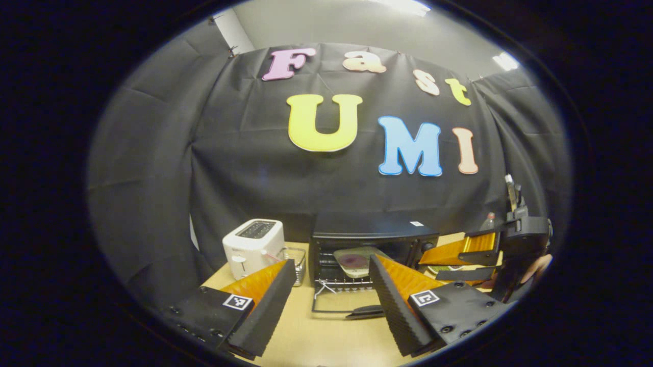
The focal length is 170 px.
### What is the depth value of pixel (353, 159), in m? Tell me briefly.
The estimated depth of pixel (353, 159) from the camera is 0.682 meters.

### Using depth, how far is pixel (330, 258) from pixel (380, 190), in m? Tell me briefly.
Pixel (330, 258) and pixel (380, 190) are 0.391 meters apart.

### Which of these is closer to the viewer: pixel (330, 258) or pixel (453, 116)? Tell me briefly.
Of pixel (330, 258) and pixel (453, 116), the one in front from the camera's view is pixel (330, 258).

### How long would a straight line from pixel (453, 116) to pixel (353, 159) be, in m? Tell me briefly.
The distance from pixel (453, 116) to pixel (353, 159) is 0.768 meters.

